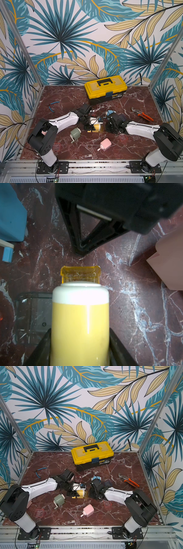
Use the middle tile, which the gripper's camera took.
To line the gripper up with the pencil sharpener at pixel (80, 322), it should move 0 centimetres right and 3 centimetres up.
